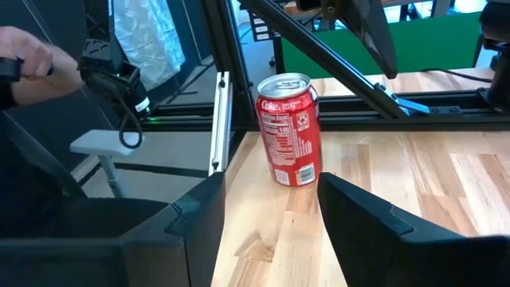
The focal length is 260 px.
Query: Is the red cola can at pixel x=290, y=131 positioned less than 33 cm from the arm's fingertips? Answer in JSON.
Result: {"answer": true}
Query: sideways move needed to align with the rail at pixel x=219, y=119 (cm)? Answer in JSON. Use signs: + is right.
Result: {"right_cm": -6}
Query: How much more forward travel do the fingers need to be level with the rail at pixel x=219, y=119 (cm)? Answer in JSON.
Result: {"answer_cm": 26}
